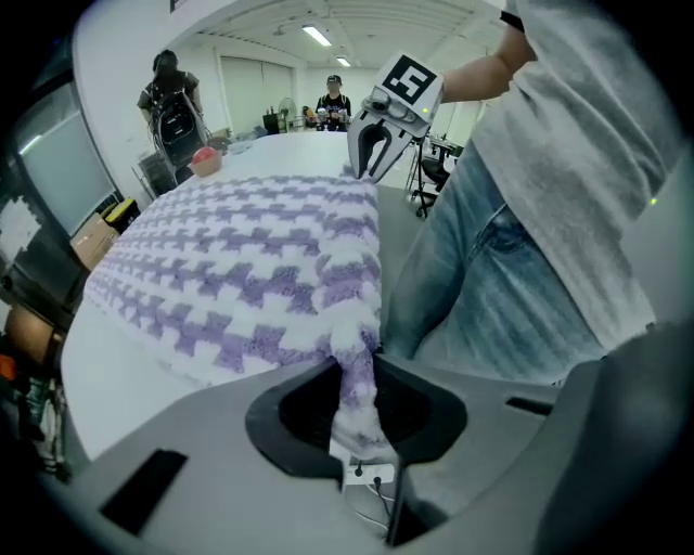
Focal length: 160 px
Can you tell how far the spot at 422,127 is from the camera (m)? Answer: 0.179 m
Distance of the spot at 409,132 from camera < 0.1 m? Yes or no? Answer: No
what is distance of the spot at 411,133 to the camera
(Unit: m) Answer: 0.189 m
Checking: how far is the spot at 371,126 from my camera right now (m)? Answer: 0.201 m
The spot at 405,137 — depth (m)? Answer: 0.195 m
